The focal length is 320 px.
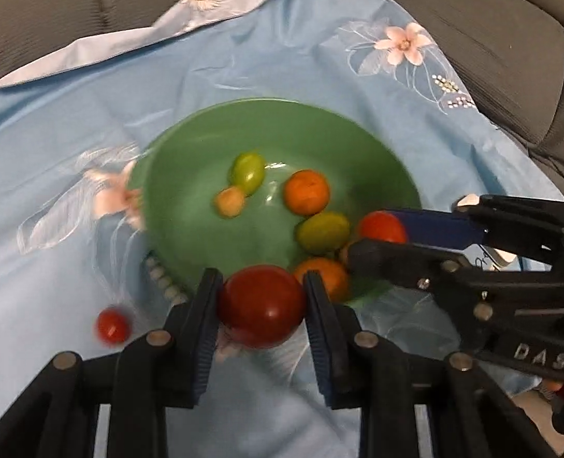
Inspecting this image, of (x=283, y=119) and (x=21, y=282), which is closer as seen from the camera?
(x=21, y=282)

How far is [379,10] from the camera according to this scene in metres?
0.53

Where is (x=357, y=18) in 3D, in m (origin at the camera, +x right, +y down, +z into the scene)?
(0.166, -0.435, 0.544)

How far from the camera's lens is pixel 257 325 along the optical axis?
0.328 feet

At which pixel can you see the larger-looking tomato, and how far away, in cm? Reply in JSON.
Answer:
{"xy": [263, 311], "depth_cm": 10.0}

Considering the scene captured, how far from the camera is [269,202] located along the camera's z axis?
0.30 meters

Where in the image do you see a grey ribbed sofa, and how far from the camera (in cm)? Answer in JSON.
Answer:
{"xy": [473, 11], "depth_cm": 48.8}

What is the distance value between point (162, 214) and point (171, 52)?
37.3cm

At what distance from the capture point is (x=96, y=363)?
2.68 inches

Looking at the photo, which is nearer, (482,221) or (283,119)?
(482,221)

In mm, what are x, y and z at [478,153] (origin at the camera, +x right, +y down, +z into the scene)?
(282, -99, 381)

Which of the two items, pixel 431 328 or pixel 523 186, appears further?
pixel 523 186

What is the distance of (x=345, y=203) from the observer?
0.30 m

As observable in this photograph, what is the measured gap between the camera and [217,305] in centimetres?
10.6

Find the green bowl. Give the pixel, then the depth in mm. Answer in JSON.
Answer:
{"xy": [265, 125], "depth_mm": 291}

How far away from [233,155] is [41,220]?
192 mm

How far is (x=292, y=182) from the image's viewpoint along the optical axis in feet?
0.91

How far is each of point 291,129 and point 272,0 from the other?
38.8cm

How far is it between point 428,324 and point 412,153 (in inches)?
9.66

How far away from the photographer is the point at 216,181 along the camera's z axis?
0.962 ft
